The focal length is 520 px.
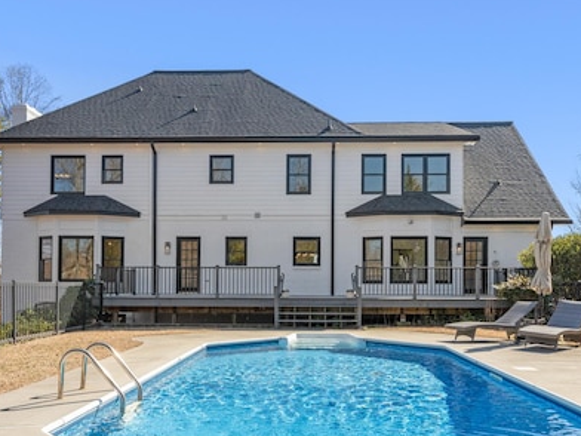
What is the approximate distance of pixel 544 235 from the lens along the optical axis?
13584mm

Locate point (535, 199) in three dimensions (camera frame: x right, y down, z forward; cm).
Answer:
(971, -71, 2048)

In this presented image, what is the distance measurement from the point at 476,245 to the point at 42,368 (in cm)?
1609

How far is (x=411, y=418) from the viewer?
22.7 ft

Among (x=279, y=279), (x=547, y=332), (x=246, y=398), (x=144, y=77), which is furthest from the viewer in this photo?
(x=144, y=77)

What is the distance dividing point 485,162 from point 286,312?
11.8 metres

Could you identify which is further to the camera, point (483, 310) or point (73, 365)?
point (483, 310)

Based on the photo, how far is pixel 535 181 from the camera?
21.6 metres

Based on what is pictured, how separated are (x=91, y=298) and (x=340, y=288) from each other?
8.78 metres

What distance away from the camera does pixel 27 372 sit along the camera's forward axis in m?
8.52

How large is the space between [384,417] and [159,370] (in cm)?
412

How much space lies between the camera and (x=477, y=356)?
10460 mm

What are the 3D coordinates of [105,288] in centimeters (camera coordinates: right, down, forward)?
(-666, 256, 1859)

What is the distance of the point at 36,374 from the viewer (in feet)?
27.5

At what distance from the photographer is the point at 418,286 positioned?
18716 millimetres

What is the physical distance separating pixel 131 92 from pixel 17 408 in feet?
62.0

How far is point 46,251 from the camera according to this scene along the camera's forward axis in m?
19.6

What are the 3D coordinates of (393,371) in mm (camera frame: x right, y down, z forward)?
(2068, 3078, 10195)

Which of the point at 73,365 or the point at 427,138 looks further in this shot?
the point at 427,138

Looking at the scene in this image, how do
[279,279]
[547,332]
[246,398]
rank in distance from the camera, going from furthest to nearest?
[279,279], [547,332], [246,398]

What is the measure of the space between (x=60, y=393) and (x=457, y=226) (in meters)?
16.0

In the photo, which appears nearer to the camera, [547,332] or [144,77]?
[547,332]

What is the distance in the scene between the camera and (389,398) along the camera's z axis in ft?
26.4
